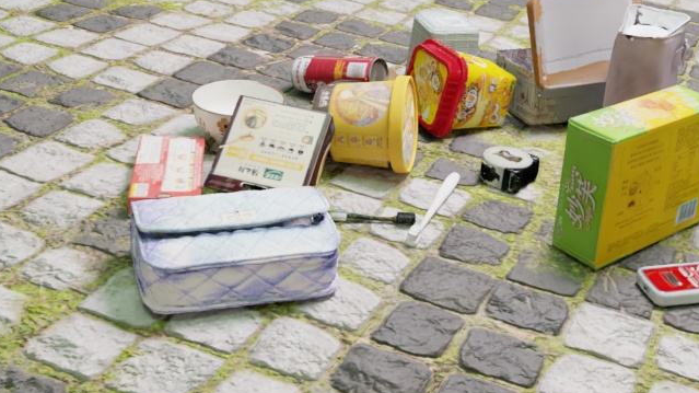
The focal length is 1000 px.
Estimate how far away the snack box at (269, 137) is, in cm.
113.7
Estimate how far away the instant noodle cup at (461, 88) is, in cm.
137.9
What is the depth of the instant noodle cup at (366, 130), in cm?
122.9
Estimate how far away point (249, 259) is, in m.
0.938
